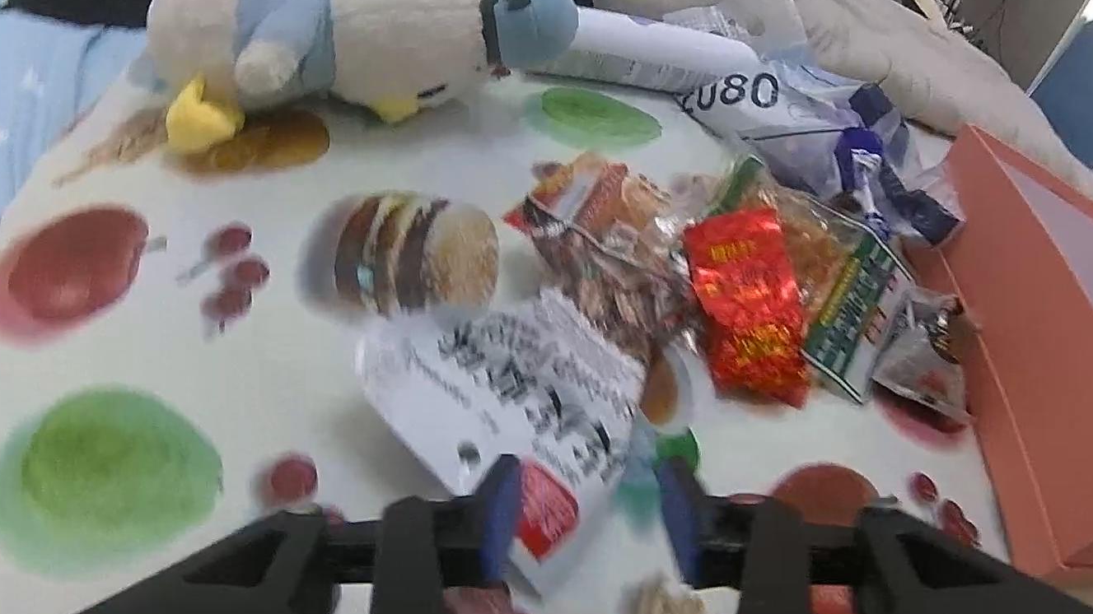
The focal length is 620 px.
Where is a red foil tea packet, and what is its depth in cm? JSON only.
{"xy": [742, 276], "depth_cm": 32.7}
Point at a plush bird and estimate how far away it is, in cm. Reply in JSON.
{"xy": [394, 30], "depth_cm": 29.9}
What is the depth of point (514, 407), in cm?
22.7
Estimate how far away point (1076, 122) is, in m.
1.354
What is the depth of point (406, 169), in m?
0.343
